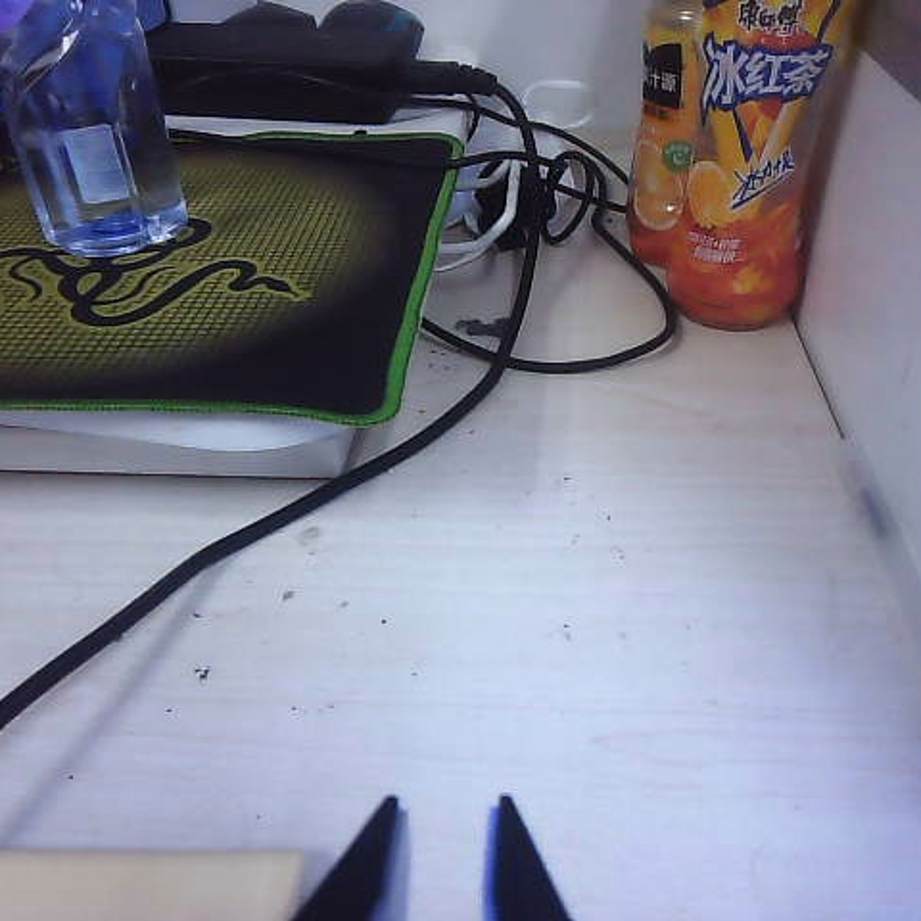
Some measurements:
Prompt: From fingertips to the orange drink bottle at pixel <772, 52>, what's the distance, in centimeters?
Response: About 35 centimeters.

